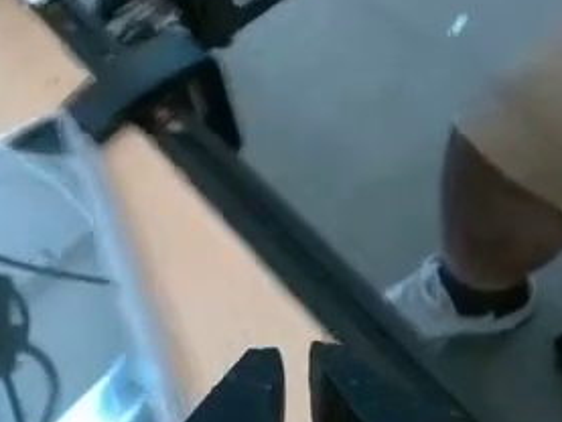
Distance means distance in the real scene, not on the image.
Query: distance between point (384, 69) and point (207, 238)?
Result: 1172 mm
Query: Given 350 mm, is point (207, 238) nearer the camera than that? Write 1 for yes and 0 for no.
Result: 1
Query: Of point (485, 207) and point (356, 173), which has the smaller depth?
Result: point (485, 207)
Query: Need the farther of point (542, 84) and point (384, 69) from the camera.
Result: point (384, 69)
Query: I want to know how far point (542, 84) is from point (329, 406).
Result: 478 mm
